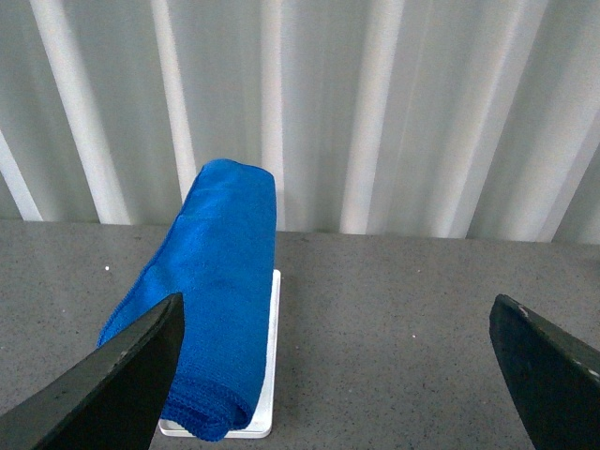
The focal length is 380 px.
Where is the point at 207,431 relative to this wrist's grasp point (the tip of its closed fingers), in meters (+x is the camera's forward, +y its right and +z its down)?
(0.155, -0.073, 0.117)

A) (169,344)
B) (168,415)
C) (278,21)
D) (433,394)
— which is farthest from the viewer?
(278,21)

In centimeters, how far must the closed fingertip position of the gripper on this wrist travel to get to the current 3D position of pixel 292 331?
39.2

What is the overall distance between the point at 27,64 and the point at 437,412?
0.729 metres

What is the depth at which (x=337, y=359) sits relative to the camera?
1.455 feet

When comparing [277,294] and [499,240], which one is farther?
[499,240]

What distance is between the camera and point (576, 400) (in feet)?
0.241

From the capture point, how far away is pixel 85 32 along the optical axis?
0.508 metres

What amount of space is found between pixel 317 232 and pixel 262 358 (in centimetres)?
42.8

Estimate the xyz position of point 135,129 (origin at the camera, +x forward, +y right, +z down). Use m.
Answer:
(0.617, -0.272, -0.167)

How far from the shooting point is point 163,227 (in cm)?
67.8

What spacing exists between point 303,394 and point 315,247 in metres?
0.286

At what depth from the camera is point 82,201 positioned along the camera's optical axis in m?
0.699

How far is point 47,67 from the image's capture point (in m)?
0.560

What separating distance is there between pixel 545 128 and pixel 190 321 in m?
0.609

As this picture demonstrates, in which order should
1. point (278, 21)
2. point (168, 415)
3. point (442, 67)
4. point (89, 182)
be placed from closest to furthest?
point (168, 415), point (278, 21), point (442, 67), point (89, 182)

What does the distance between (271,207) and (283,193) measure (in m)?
0.172

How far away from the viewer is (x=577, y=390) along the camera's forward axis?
73mm

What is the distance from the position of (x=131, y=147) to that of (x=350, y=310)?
0.445m

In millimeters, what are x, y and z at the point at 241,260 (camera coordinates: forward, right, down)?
(361, -56, 28)

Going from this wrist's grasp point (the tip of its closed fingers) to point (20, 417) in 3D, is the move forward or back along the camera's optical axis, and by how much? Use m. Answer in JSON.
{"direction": "back", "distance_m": 0.043}

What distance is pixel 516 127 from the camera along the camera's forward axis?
0.610m

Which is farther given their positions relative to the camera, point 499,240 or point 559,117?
point 499,240

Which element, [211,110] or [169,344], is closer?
[169,344]

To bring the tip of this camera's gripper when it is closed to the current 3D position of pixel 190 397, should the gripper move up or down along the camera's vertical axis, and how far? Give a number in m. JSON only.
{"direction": "down", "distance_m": 0.089}

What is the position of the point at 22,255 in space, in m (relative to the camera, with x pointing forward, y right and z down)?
(0.596, -0.446, 0.039)

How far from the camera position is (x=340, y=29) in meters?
0.522
